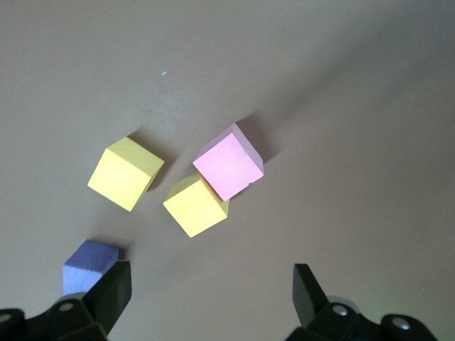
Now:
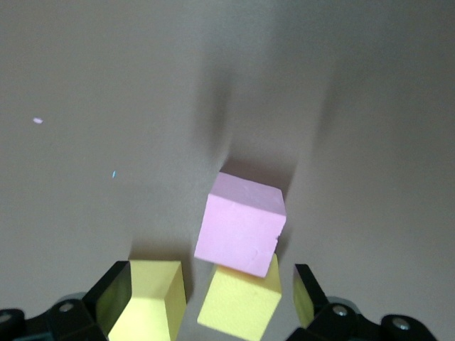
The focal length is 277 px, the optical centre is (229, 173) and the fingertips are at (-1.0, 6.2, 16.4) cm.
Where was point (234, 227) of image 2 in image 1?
[230, 161]
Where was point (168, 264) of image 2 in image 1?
[156, 158]
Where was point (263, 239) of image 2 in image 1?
[241, 179]
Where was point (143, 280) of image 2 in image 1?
[138, 158]
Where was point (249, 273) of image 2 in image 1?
[217, 193]
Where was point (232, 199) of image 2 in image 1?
[241, 145]
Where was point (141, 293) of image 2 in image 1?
[136, 164]
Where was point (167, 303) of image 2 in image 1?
[149, 181]
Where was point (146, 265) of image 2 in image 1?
[140, 148]
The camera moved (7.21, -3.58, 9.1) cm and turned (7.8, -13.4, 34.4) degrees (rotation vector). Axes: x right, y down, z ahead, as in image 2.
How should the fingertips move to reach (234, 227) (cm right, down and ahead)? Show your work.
Match in image 1: (230, 161)
Lens distortion: small
Without the rotation = (230, 161) rotated by (-7.8, 13.4, -34.4) degrees = (296, 179)
Parallax in x = 296 - 234 = 62 px
Pixels from centre = 296 - 229 = 67 px
Depth = (focal length * move right - pixels from centre * move ahead) / parallax = (277 * 7.21 - 67 * 9.1) / 62 = (1997.17 - 609.7) / 62 = 1387.47 / 62 = 22.4 cm
Right of the camera = (x - centre x) * depth / focal length = (234 - 229) * 22.4 / 277 = 0.4 cm
Down from the camera = (y - centre y) * depth / focal length = (227 - 173) * 22.4 / 277 = 4.4 cm
From the fingertips = (right, down, depth) - fingertips = (0.4, 4.4, 22.4) - (-1.0, 6.2, 16.4) = (1.4, -1.8, 6.0) cm
Between the fingers? no
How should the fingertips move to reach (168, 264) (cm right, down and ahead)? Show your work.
Match in image 1: (156, 158)
Lens distortion: small
Without the rotation = (156, 158) rotated by (-7.8, 13.4, -34.4) degrees = (233, 218)
Parallax in x = 233 - 168 = 65 px
Pixels from centre = 233 - 229 = 4 px
Depth = (focal length * move right - pixels from centre * move ahead) / parallax = (277 * 7.21 - 4 * 9.1) / 65 = (1997.17 - 36.4) / 65 = 1960.77 / 65 = 30.2 cm
Right of the camera ~ -6.8 cm
Down from the camera ~ 10.0 cm
From the fingertips = (right, down, depth) - fingertips = (-6.8, 10.0, 30.2) - (-1.0, 6.2, 16.4) = (-5.8, 3.8, 13.8) cm
Between the fingers? no
